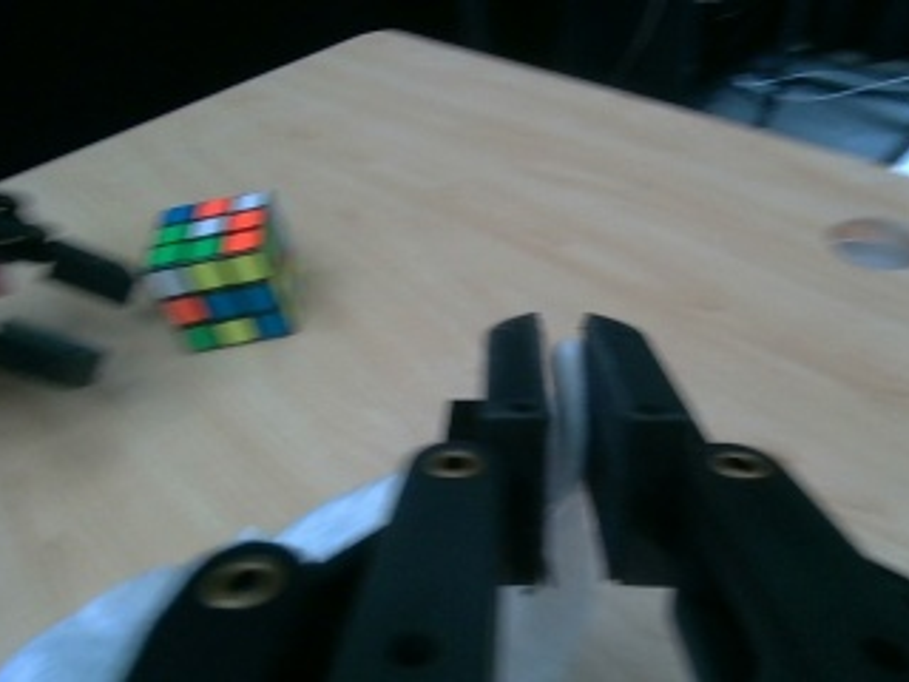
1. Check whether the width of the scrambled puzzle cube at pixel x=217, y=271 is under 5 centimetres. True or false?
false
